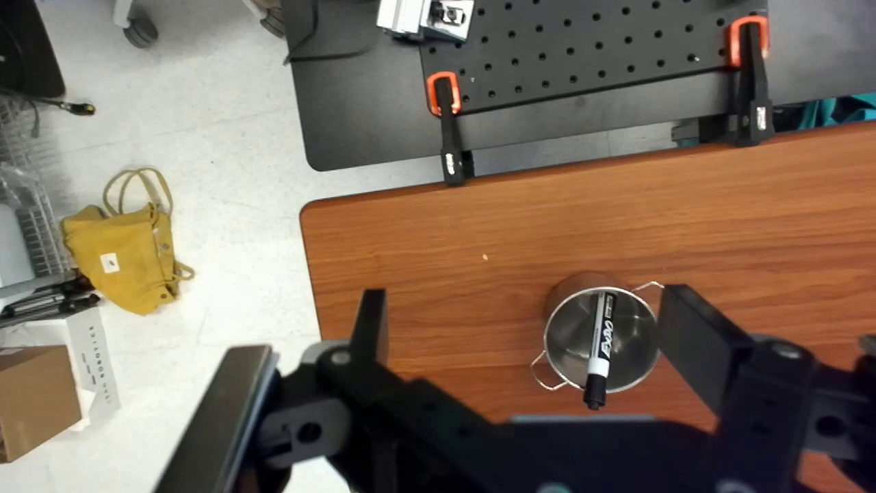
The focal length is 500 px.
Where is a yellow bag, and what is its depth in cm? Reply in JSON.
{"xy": [124, 256], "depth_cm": 142.3}
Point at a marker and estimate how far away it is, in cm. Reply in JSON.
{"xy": [601, 335], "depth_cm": 46.3}
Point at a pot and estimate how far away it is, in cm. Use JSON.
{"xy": [633, 349], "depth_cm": 46.9}
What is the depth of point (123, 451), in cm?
166.2
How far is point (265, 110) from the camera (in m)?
1.355
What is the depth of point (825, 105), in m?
0.483
